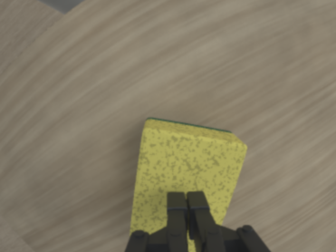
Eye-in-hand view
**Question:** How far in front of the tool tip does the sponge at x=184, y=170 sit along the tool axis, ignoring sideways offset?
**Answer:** 0.5 in

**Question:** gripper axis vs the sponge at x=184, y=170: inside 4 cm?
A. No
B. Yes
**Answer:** B

